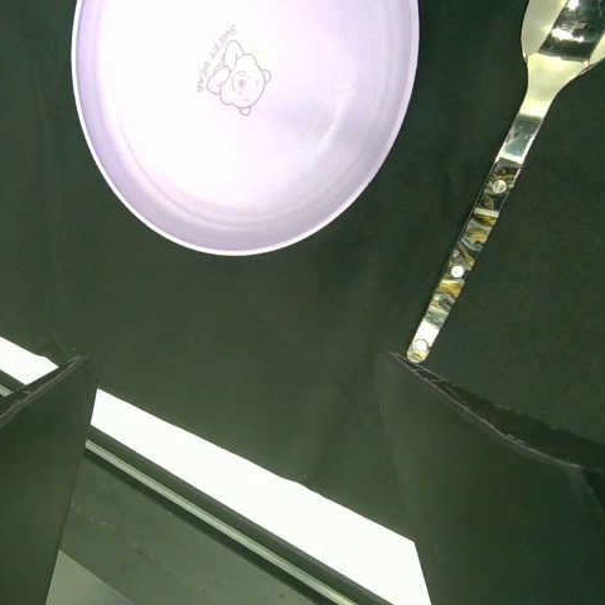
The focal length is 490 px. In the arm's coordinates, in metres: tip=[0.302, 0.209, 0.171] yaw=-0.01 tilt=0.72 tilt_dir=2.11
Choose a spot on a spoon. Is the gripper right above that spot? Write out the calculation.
Spoon: at (569, 34)
Spot straight below the gripper: (349, 271)
Error right in the picture ≈ 0.090 m
Error up in the picture ≈ 0.113 m
Picture right, in the arm's axes = (cos(yaw), sin(yaw)) = (cos(-0.01), sin(-0.01)) = (1.000, -0.010)
Picture up, in the arm's axes = (-sin(yaw), cos(yaw)) = (0.010, 1.000)
Move = error right × picture right + error up × picture up = 0.090 × (1.000, -0.010) + 0.113 × (0.010, 1.000) = (0.091, 0.112) m
New position = tip + move = (0.302, 0.209) + (0.091, 0.112) = (0.393, 0.321) m
Distance to move = √(0.091² + 0.112²) = 0.144 m
Lined up (within 0.02 m)? 0.144 ≥ 0.02, so no
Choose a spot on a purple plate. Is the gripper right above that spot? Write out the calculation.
Purple plate: at (241, 120)
Spot straight below the gripper: (349, 271)
Error right in the picture ≈ -0.066 m
Error up in the picture ≈ 0.085 m
Picture right, in the arm's axes = (cos(yaw), sin(yaw)) = (cos(-0.01), sin(-0.01)) = (1.000, -0.010)
Picture up, in the arm's axes = (-sin(yaw), cos(yaw)) = (0.010, 1.000)
Move = error right × picture right + error up × picture up = -0.066 × (1.000, -0.010) + 0.085 × (0.010, 1.000) = (-0.065, 0.086) m
New position = tip + move = (0.302, 0.209) + (-0.065, 0.086) = (0.237, 0.295) m
Distance to move = √((-0.065)² + 0.086²) = 0.108 m
Lined up (within 0.02 m)? 0.108 ≥ 0.02, so no
